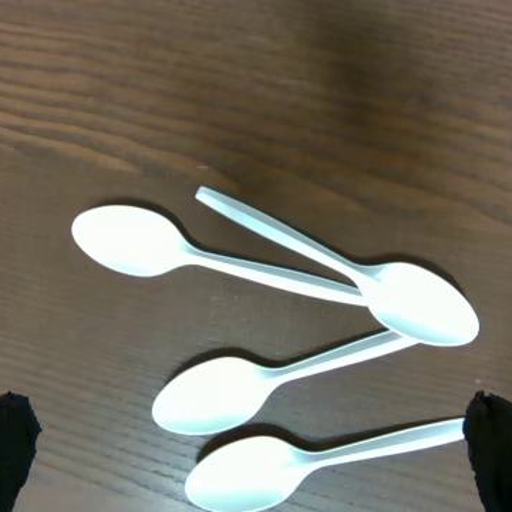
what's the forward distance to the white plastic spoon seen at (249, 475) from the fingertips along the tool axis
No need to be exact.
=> 10 cm.
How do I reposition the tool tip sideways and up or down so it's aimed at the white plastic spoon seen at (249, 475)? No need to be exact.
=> Right: 0 cm, down: 14 cm.
